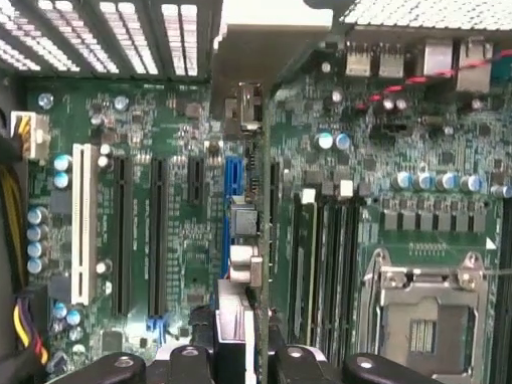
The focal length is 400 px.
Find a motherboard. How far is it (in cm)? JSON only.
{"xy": [394, 172], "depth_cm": 22.7}
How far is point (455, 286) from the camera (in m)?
0.230
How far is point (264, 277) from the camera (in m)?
0.122
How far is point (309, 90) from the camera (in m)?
0.222
